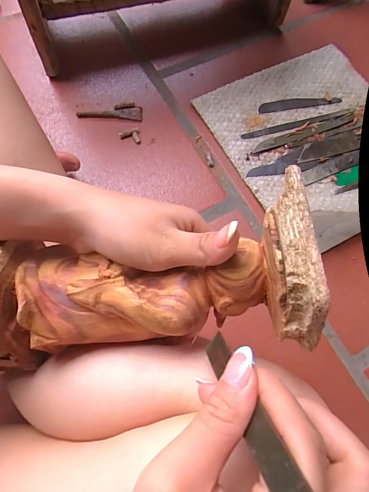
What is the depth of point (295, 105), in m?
0.506
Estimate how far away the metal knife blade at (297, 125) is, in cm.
49.7
